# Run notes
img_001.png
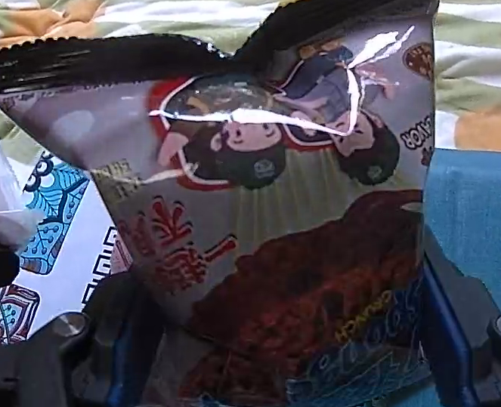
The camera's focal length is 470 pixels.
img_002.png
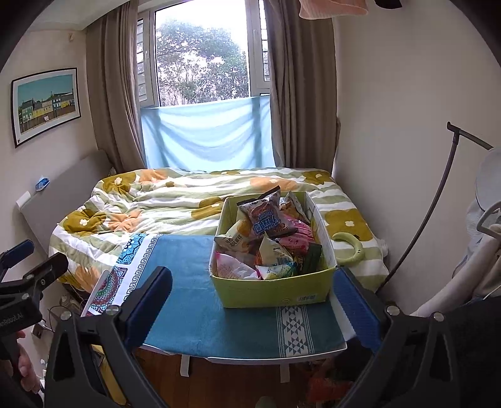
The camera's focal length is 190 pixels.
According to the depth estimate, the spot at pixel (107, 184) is 117.1 centimeters from the camera.
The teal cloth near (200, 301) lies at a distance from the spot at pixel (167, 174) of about 128.6 centimeters.
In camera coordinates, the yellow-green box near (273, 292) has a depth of 35.6 centimeters.
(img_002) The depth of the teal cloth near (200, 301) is 44.3 centimeters.
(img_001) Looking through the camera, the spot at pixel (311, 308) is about 10.1 centimeters away.
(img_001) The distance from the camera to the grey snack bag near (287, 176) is 9.0 centimeters.
